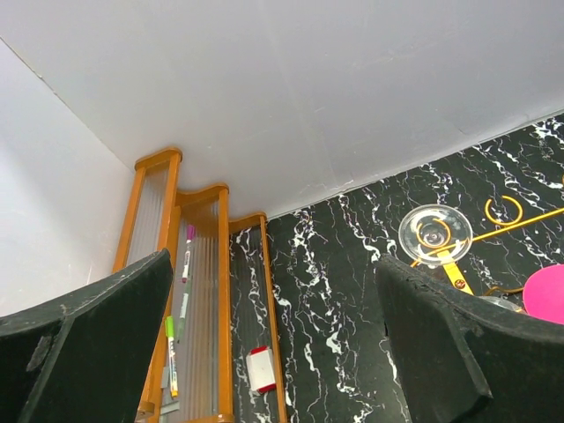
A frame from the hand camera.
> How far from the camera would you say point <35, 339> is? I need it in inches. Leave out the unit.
2.6
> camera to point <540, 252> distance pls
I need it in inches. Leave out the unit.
24.7
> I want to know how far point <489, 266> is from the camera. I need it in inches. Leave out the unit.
25.3
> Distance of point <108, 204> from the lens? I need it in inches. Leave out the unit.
24.7
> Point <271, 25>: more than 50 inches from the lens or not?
No.
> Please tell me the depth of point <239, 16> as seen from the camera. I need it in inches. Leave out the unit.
22.0
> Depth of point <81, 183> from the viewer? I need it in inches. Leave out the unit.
22.7
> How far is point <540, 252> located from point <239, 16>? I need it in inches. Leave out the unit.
26.6
